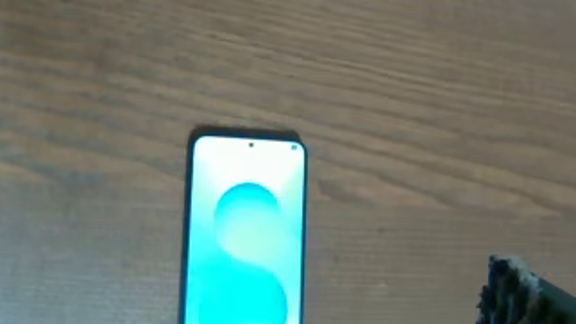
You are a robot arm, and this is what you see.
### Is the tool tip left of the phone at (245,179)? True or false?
true

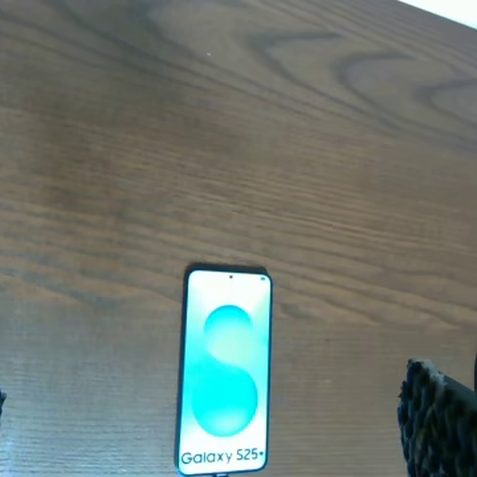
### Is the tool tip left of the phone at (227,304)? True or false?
true

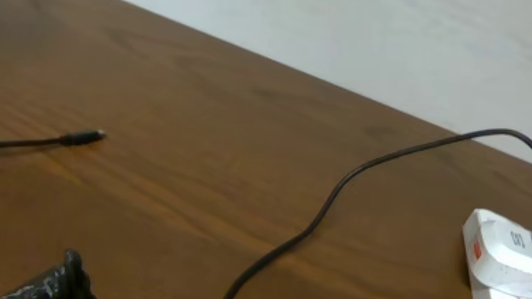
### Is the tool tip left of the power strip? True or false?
true

